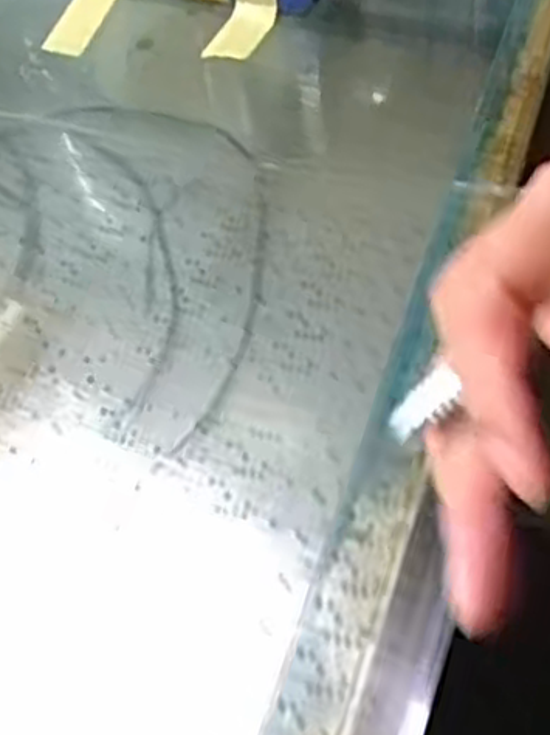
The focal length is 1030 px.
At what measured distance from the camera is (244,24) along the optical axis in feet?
1.429

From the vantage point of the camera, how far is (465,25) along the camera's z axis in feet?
2.214

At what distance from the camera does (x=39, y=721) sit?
0.915 ft

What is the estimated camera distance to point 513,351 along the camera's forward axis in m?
0.209

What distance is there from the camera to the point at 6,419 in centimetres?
33.1

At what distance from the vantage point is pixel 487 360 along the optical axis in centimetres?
21.0

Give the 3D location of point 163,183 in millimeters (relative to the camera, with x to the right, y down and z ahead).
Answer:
(-67, -112, 615)

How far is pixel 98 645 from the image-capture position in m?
0.287

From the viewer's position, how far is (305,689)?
10.25 inches

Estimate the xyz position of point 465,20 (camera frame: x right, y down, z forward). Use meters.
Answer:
(0.131, -0.237, 0.678)

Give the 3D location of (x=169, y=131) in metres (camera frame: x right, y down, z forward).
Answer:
(-0.066, -0.149, 0.633)

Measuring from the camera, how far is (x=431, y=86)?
666 millimetres
